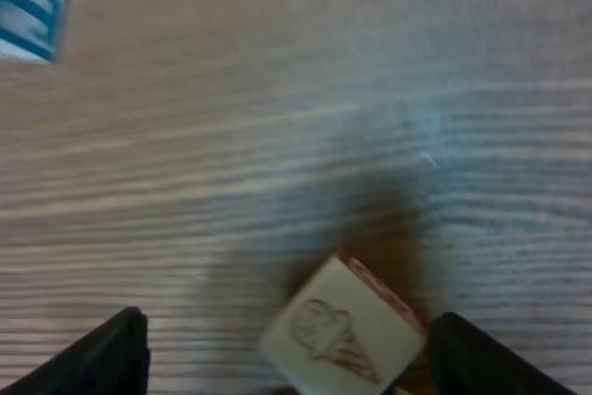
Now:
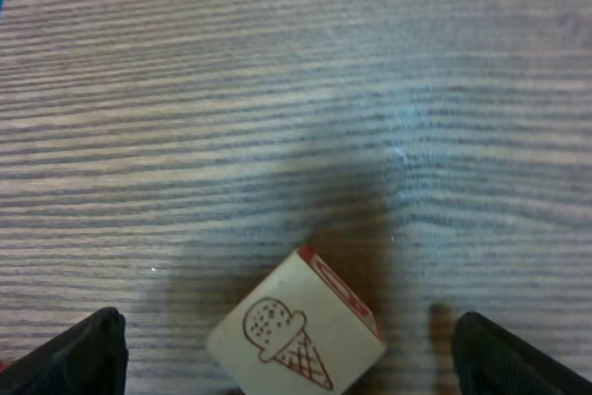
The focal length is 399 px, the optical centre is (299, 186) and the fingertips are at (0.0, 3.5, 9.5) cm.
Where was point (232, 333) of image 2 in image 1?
[282, 334]
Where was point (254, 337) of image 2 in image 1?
[302, 337]
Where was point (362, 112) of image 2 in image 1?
[389, 121]
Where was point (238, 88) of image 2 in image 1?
[270, 106]
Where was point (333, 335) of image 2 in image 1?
[377, 332]
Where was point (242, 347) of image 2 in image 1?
[291, 347]
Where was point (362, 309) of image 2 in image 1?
[402, 307]
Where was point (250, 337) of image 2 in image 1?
[298, 337]
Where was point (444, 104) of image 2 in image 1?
[469, 109]
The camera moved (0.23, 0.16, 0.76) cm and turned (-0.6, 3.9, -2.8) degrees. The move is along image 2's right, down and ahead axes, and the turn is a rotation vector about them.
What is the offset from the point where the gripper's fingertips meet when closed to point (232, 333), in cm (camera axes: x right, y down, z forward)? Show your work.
Same point in image 1: (282, 334)
Lens distortion: small
Without the rotation = (282, 334) rotated by (0.6, -3.9, 2.8) degrees = (248, 328)
Parallax in x = 248 - 232 = 16 px
Pixels from centre = 248 - 299 = -51 px
Depth = (focal length * move right - pixels from centre * move ahead) / parallax = (399 * 0.23 - (-51) * 0.76) / 16 = (91.77 - (-38.76)) / 16 = 130.53 / 16 = 8.2 cm
Right of the camera = (x - centre x) * depth / focal length = (232 - 299) * 8.2 / 399 = -1.4 cm
Down from the camera = (y - centre y) * depth / focal length = (333 - 186) * 8.2 / 399 = 3.0 cm
From the fingertips = (right, down, depth) - fingertips = (-1.4, 3.0, 8.2) - (0.0, 3.5, 9.5) = (-1.4, -0.5, -1.3) cm
Between the fingers? yes
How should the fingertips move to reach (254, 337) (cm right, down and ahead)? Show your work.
Same point in image 1: (302, 337)
Lens distortion: small
Without the rotation = (302, 337) rotated by (0.6, -3.9, 2.8) degrees = (268, 332)
Parallax in x = 268 - 254 = 14 px
Pixels from centre = 268 - 299 = -31 px
Depth = (focal length * move right - pixels from centre * move ahead) / parallax = (399 * 0.23 - (-31) * 0.76) / 14 = (91.77 - (-23.56)) / 14 = 115.33 / 14 = 8.2 cm
Right of the camera = (x - centre x) * depth / focal length = (254 - 299) * 8.2 / 399 = -0.9 cm
Down from the camera = (y - centre y) * depth / focal length = (337 - 186) * 8.2 / 399 = 3.1 cm
From the fingertips = (right, down, depth) - fingertips = (-0.9, 3.1, 8.2) - (0.0, 3.5, 9.5) = (-0.9, -0.4, -1.3) cm
Between the fingers? yes
